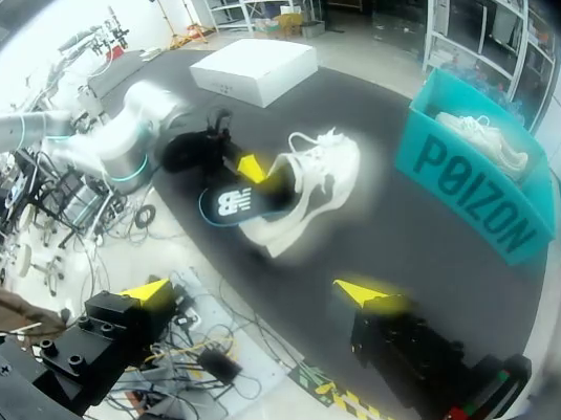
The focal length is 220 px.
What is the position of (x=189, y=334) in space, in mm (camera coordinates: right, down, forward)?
(-424, 614, 886)

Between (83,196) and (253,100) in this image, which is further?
(83,196)

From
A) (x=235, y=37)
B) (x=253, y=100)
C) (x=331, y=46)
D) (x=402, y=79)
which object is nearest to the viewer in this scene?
(x=253, y=100)

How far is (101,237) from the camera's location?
1392mm

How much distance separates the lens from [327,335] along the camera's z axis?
12.20 inches

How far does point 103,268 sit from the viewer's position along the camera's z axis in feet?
4.140

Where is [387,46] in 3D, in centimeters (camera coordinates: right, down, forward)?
(166.1, -233.8, 230.1)

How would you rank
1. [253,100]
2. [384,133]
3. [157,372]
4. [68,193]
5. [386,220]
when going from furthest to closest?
1. [68,193]
2. [157,372]
3. [253,100]
4. [384,133]
5. [386,220]

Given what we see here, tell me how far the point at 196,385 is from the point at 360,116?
1.238 meters

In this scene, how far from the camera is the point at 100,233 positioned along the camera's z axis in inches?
55.80

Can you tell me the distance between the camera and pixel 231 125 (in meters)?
0.581

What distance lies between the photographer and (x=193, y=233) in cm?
43.2

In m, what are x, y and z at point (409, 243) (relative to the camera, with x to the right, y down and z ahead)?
(0.241, 0.063, 0.357)

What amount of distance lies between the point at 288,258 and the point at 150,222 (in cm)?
138.7

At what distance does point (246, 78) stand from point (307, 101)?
0.186 m

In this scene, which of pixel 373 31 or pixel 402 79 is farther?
pixel 373 31

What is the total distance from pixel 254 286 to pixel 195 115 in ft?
1.012

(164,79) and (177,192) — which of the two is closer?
(177,192)

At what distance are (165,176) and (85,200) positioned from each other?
158.9 centimetres

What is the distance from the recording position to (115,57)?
2.104 metres

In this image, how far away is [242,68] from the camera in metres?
0.559

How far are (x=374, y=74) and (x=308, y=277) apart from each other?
7.969ft

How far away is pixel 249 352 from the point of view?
0.852m
